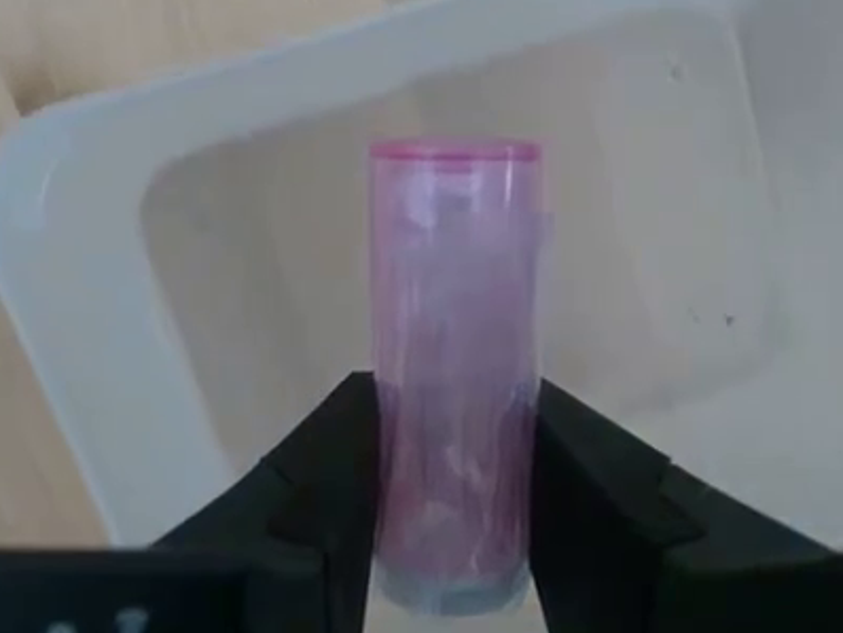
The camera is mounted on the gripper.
Need to align with the small translucent pink medicine bottle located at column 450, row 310: what's my horizontal and vertical correction? -> left by 0.2 cm, up by 2.2 cm
